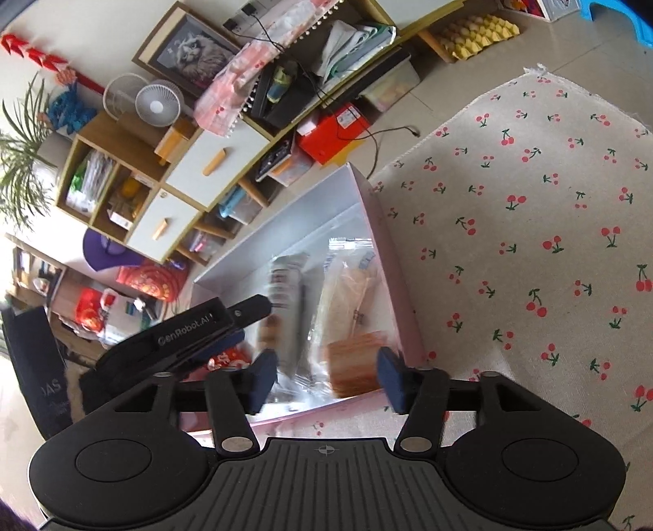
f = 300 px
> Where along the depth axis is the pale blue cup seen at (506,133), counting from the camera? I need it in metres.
The camera can't see the pale blue cup from here.
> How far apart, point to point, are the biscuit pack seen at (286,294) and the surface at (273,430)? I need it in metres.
0.119 metres.
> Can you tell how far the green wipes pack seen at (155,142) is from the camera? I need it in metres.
There isn't a green wipes pack in this view.
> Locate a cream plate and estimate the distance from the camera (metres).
I can't tell, because I don't see any cream plate.
